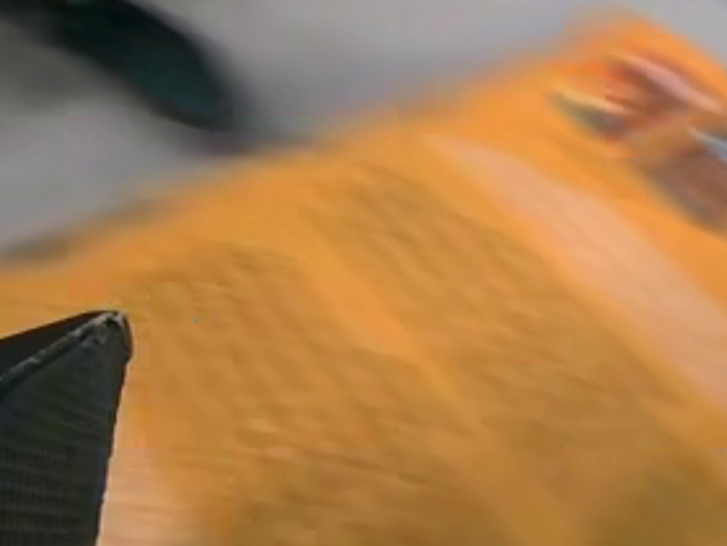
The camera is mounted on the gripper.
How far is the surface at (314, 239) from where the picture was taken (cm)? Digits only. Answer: 25.1
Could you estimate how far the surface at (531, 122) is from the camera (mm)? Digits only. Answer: 285
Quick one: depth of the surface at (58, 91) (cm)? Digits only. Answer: 35.7
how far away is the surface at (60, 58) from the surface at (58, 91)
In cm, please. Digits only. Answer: 1.8
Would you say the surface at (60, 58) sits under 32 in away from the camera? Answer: Yes
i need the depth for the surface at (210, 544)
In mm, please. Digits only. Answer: 199
